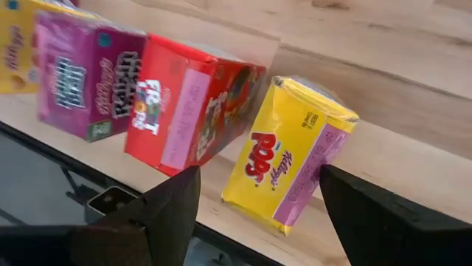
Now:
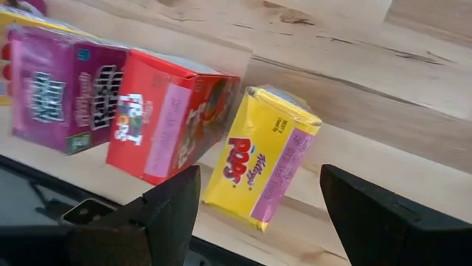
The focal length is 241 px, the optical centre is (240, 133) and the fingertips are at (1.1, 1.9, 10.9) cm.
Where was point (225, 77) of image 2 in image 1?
[249, 65]
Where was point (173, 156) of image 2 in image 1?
[191, 147]
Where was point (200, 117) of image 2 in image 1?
[221, 108]
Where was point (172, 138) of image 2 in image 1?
[190, 128]
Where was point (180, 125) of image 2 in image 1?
[198, 114]
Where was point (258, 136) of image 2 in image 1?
[284, 131]
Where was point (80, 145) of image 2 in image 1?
[101, 133]
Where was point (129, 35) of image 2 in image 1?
[154, 25]
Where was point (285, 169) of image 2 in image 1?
[313, 169]
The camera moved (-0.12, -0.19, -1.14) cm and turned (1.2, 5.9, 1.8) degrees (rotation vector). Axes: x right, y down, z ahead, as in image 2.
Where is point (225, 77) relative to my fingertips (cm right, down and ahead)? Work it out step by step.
In image 1: (249, 65)
Lens distortion: small
Without the rotation = (249, 65) rotated by (-1.2, -5.9, -1.8) degrees = (222, 70)
Disparity in y = 70 - 77 = -7 px, too small to triangulate
Depth ~ 18.5 cm
Right of the camera = (x - centre x) * depth / focal length = (225 - 240) * 18.5 / 241 = -1.2 cm
Down from the camera = (y - centre y) * depth / focal length = (77 - 133) * 18.5 / 241 = -4.3 cm
From the fingertips = (right, down, depth) - fingertips = (-1.2, -4.3, 18.5) - (1.1, 1.9, 10.9) = (-2.3, -6.2, 7.6) cm
If I closed now, would that point be between the fingertips? no
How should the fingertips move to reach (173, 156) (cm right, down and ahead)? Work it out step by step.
In image 1: (191, 147)
Lens distortion: small
Without the rotation = (191, 147) rotated by (-1.2, -5.9, -1.8) degrees = (165, 154)
Disparity in x = 165 - 173 = -8 px, too small to triangulate
Depth ~ 13.9 cm
Right of the camera = (x - centre x) * depth / focal length = (173 - 240) * 13.9 / 241 = -3.9 cm
Down from the camera = (y - centre y) * depth / focal length = (156 - 133) * 13.9 / 241 = 1.3 cm
From the fingertips = (right, down, depth) - fingertips = (-3.9, 1.3, 13.9) - (1.1, 1.9, 10.9) = (-5.0, -0.6, 3.0) cm
If I closed now, would that point be between the fingertips? no
